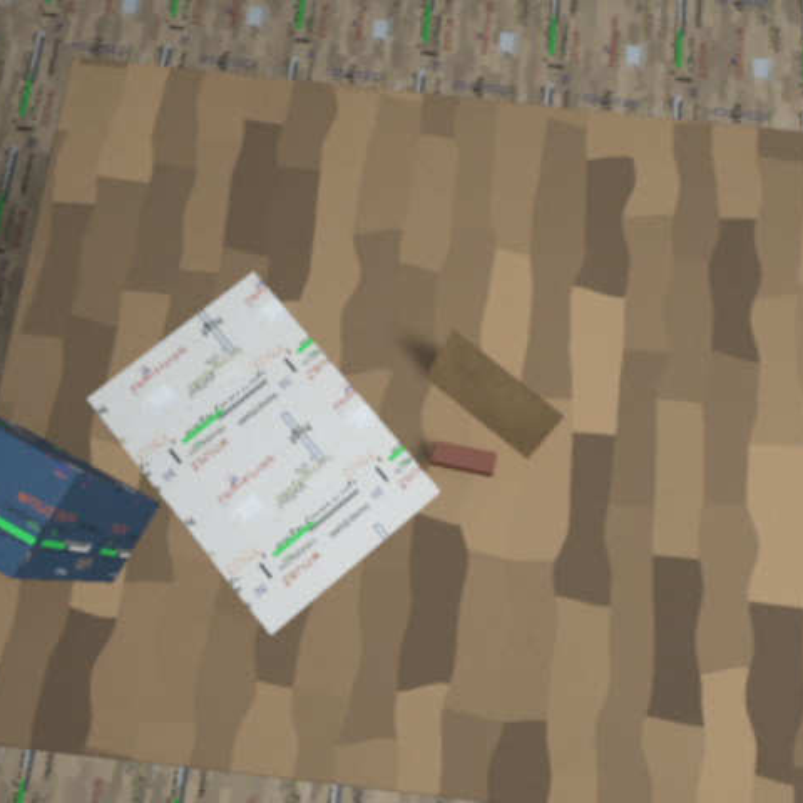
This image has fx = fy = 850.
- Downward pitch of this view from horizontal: 77 degrees
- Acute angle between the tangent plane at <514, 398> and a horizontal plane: 66 degrees
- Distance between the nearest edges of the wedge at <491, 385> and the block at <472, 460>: 1.8 centimetres
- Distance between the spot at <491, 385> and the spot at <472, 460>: 7.5 centimetres
